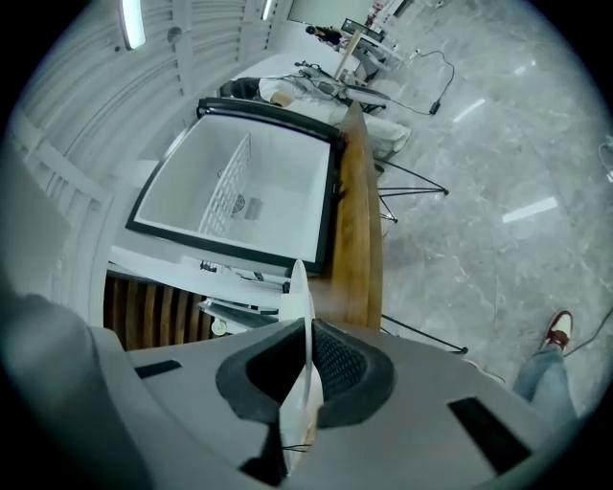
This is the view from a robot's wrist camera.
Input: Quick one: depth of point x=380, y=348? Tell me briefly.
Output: It's 62 mm away.
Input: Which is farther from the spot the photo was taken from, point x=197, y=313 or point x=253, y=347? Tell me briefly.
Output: Point x=197, y=313 is further.
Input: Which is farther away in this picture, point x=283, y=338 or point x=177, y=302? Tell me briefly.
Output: That's point x=177, y=302.
